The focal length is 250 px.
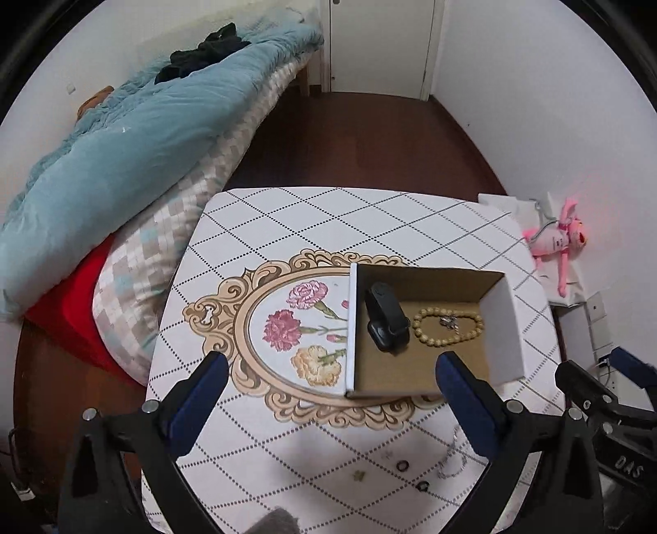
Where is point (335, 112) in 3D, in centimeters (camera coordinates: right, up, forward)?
(3.6, 114.8, 146.9)

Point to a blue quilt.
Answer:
(114,164)

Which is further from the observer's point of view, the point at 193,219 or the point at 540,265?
the point at 540,265

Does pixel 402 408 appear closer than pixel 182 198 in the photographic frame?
Yes

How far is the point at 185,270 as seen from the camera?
316mm

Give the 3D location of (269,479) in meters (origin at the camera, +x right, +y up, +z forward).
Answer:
(-0.063, -0.206, 0.193)

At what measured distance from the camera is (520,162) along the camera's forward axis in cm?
80.3

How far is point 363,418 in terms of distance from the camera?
0.751 feet

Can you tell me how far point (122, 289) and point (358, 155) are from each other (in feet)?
3.945

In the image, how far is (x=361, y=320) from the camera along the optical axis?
28.1cm

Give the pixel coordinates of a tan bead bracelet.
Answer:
(448,324)

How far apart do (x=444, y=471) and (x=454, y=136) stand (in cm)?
181.8

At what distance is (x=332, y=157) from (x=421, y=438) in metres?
1.236

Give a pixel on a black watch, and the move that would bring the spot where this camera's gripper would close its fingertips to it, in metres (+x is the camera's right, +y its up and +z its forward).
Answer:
(386, 322), offset (0.054, -0.007, 0.104)

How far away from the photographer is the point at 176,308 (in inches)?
11.32

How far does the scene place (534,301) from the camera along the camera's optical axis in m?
0.289

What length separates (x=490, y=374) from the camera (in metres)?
0.238

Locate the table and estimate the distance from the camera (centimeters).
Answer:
(328, 222), 35.7 centimeters

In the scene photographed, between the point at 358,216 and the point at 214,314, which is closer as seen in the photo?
the point at 214,314

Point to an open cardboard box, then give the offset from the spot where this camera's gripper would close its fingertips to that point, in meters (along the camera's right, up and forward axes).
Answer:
[503, 329], offset (0.191, -0.020, 0.096)

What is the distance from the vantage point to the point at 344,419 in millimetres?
229

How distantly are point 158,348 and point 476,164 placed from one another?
5.290ft
